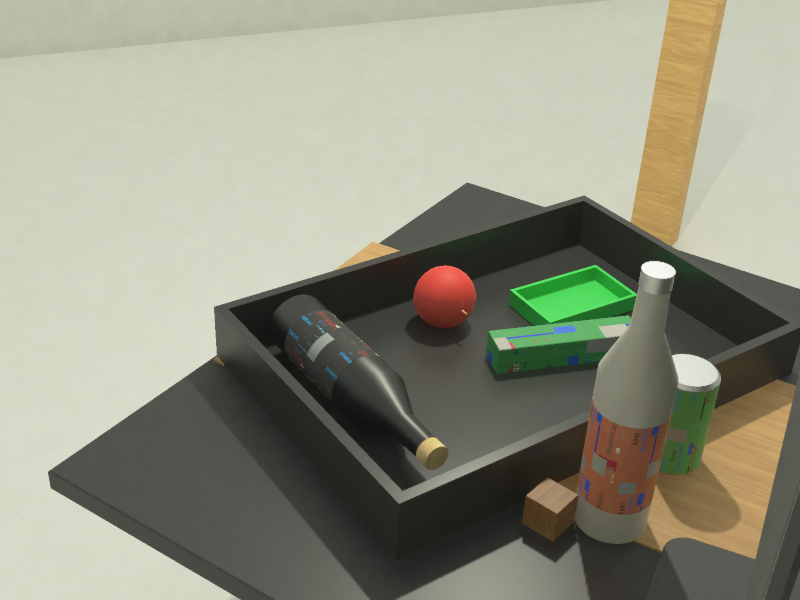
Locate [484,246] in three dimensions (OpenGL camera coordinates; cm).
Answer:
(11.8, 7.5, -150.2)

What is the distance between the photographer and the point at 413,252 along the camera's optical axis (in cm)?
142.9

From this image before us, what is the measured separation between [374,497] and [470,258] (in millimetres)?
516

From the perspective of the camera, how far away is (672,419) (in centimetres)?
114.3

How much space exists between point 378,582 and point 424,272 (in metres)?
0.53

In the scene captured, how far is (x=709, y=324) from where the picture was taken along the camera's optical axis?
143.4cm

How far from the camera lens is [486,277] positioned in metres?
1.52

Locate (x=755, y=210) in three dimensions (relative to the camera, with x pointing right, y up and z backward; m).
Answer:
(1.038, 0.261, -3.144)

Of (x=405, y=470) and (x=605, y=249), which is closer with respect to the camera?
(x=405, y=470)

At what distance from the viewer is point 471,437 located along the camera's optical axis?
48.16 inches

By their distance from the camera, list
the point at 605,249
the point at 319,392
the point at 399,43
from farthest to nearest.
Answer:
the point at 399,43 → the point at 605,249 → the point at 319,392

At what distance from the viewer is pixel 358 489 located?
1.09m

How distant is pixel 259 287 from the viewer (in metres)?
2.68

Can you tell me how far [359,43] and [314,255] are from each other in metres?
1.66

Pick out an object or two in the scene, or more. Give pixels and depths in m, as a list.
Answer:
- box (553,344): 1.325 m

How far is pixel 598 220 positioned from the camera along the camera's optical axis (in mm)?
1562

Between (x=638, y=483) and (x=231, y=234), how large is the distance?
200.2 centimetres

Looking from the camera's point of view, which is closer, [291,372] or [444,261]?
[291,372]
